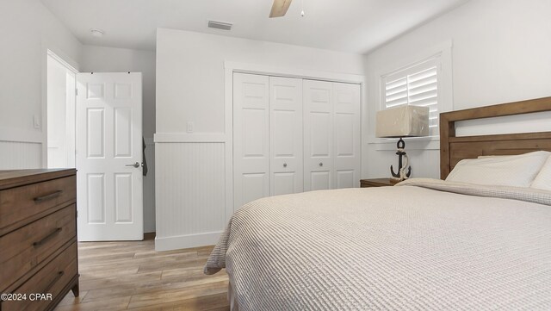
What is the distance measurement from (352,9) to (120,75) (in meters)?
2.63

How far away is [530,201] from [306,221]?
1.17 metres

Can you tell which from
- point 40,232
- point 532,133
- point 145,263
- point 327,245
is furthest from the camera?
point 145,263

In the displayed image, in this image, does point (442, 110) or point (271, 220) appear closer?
point (271, 220)

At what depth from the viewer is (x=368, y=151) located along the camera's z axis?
353 cm

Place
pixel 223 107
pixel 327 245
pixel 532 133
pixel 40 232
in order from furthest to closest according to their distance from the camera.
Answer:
pixel 223 107
pixel 532 133
pixel 40 232
pixel 327 245

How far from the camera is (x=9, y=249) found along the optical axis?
1.12 meters

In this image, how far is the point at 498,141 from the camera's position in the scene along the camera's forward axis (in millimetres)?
2002

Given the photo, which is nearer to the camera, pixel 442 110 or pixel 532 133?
pixel 532 133

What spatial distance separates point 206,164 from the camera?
2.87 m

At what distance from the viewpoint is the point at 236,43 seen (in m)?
2.97

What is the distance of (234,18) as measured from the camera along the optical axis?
8.30 feet

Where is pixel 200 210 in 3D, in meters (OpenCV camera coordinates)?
(-0.84, 0.61, 2.85)

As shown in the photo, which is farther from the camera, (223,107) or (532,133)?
(223,107)

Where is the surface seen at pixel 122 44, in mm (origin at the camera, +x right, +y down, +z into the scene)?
(-1852, -1346, 3096)

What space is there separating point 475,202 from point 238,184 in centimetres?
227

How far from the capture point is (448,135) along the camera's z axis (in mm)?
2361

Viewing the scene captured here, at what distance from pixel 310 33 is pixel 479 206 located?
2.40 metres

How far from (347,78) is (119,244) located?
11.3 ft

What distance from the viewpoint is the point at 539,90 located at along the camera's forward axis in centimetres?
182

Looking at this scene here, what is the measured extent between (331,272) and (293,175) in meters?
2.63

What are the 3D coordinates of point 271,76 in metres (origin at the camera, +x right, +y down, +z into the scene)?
(-0.05, -0.97, 3.13)

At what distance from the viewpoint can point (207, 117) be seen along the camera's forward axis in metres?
2.87
